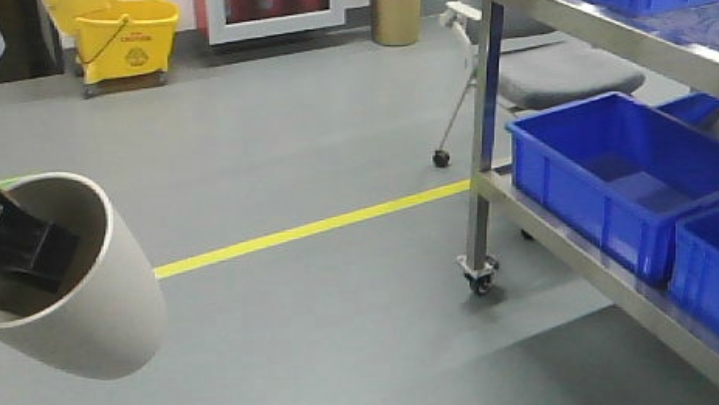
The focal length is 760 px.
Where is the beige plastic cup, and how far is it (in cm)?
(107, 317), 35.2 cm
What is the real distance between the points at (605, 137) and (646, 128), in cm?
12.2
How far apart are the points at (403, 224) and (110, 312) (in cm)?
199.4
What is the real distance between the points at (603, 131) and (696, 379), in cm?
63.4
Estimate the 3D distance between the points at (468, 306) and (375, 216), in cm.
51.5
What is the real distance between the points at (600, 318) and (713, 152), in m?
0.535
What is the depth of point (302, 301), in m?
2.066
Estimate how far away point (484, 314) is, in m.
1.993
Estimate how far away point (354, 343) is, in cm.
192.2
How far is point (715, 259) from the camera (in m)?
1.352
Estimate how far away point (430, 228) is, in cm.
240.5
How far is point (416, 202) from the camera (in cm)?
248.2
